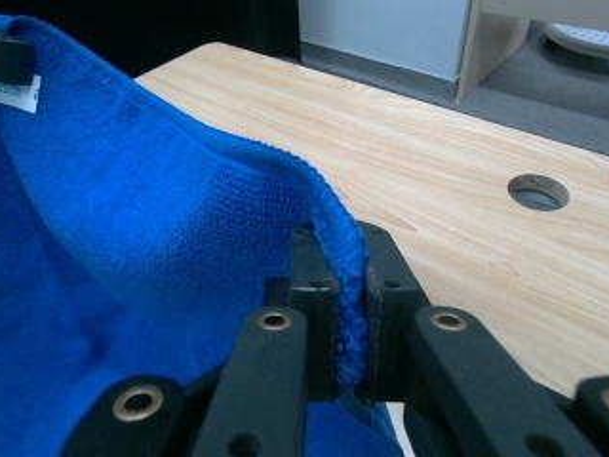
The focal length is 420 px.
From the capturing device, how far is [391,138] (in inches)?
17.62

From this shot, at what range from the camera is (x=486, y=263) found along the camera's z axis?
320mm

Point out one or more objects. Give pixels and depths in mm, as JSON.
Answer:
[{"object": "small white label", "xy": [8, 92], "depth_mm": 213}]

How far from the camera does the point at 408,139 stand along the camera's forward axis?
44.1cm

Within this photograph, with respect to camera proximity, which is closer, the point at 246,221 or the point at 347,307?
the point at 347,307

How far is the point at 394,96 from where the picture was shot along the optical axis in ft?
1.667

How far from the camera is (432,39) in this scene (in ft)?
4.829

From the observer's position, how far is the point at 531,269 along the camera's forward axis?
0.313 m

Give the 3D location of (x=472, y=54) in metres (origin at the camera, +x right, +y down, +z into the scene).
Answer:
(0.598, -0.619, 1.468)

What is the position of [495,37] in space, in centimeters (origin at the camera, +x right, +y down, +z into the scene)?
(72.0, -72.1, 155.5)

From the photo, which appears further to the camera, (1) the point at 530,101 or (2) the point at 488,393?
(1) the point at 530,101

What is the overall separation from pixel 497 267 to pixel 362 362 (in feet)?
0.892

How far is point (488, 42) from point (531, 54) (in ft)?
1.172

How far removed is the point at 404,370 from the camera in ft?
0.250

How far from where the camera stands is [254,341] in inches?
2.59

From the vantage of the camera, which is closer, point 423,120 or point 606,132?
point 423,120

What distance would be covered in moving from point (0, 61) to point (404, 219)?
11.60 inches

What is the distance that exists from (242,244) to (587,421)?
113mm
